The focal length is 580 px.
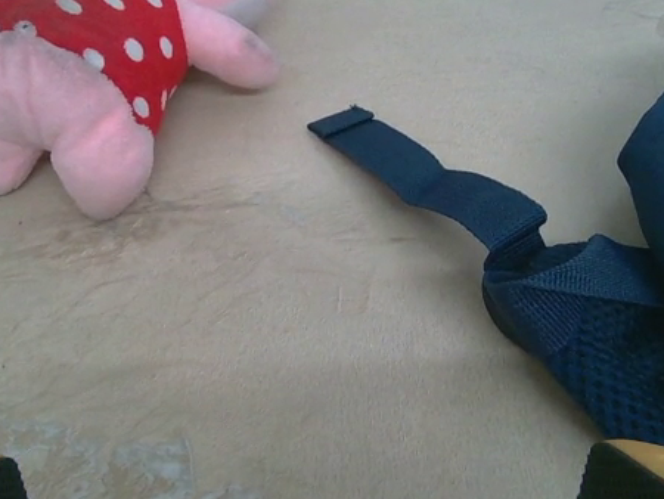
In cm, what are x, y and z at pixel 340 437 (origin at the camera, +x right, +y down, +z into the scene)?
(0.2, 5.4, 16.4)

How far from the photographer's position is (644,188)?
7.55 inches

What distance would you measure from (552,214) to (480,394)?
8.3 cm

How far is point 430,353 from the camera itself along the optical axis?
0.182 m

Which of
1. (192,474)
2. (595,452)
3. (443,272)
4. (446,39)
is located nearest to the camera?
(595,452)

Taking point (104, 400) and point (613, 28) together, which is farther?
point (613, 28)

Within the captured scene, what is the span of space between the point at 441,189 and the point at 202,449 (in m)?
0.121

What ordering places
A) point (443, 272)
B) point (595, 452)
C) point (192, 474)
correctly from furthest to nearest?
1. point (443, 272)
2. point (192, 474)
3. point (595, 452)

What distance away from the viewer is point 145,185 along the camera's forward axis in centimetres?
22.0

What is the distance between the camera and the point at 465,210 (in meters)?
0.197

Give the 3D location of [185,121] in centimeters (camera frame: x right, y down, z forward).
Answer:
(-6.6, -5.8, 25.7)

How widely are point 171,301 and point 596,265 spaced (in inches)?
5.33

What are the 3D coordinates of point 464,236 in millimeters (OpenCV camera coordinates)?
(48, -4, 213)

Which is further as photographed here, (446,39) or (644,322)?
(446,39)

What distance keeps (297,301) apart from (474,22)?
198 millimetres

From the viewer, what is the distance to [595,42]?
296 millimetres

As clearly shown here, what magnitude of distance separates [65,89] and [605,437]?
198 millimetres

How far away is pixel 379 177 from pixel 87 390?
0.428 feet

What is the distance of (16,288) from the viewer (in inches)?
7.79

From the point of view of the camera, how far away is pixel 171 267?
0.204 m

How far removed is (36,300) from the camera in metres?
0.194

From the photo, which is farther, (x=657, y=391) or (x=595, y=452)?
(x=657, y=391)

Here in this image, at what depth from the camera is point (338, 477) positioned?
0.157m
